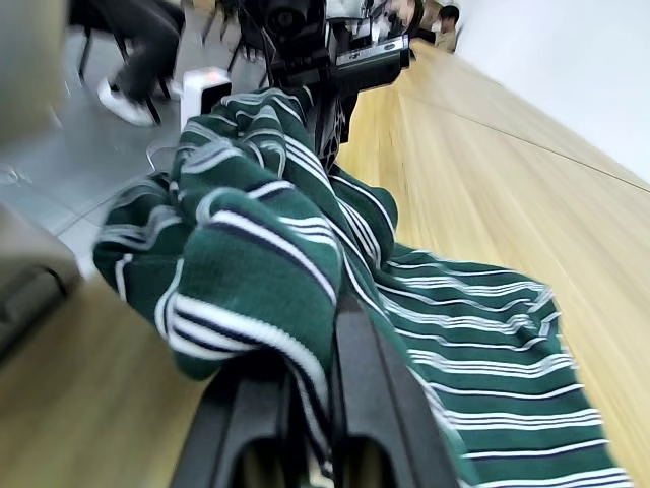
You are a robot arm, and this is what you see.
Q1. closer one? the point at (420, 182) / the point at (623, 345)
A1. the point at (623, 345)

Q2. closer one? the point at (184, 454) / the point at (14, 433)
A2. the point at (184, 454)

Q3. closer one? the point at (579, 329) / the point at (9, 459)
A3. the point at (9, 459)

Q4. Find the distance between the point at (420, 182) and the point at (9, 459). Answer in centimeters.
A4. 40.0 cm

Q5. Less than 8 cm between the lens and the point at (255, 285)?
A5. yes

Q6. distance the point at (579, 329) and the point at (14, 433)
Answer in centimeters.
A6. 37.4 cm

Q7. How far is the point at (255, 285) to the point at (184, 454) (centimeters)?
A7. 3.1 cm

